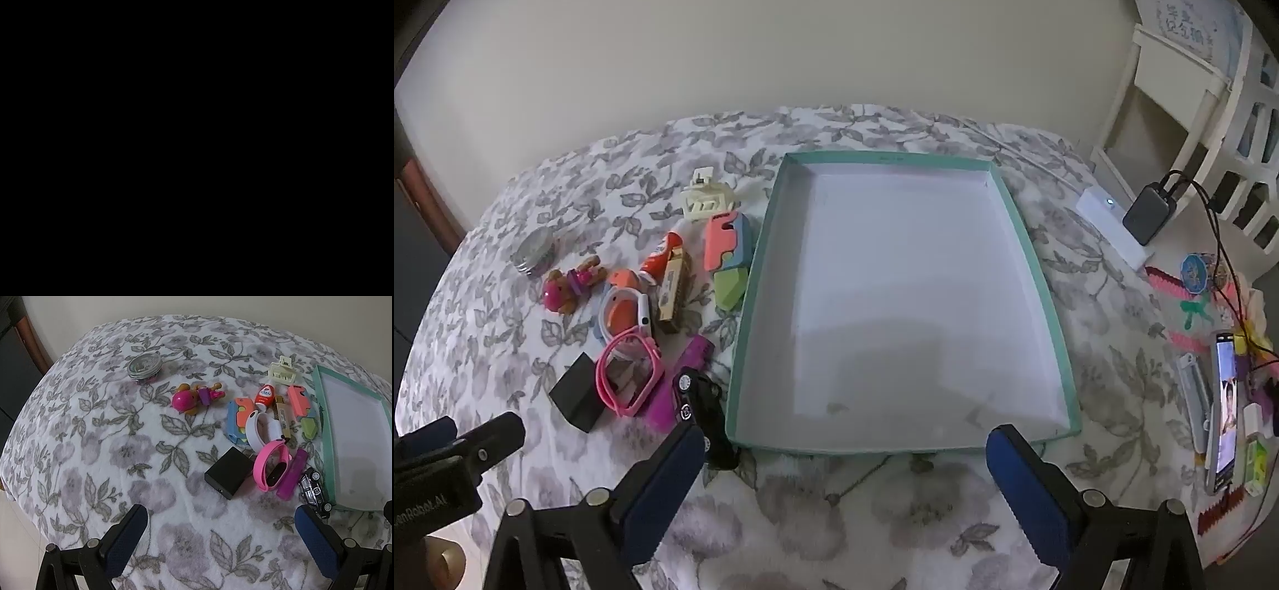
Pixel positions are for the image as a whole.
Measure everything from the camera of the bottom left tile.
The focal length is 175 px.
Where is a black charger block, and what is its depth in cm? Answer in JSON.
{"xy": [228, 472], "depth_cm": 20.3}
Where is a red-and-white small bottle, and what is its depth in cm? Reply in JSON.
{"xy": [264, 397], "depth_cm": 26.1}
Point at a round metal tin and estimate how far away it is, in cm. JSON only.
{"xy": [144, 367], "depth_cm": 27.0}
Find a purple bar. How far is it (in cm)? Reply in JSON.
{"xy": [293, 474], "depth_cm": 22.3}
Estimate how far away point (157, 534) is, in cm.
19.4
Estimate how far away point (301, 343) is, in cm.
38.0
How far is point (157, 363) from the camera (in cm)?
27.2
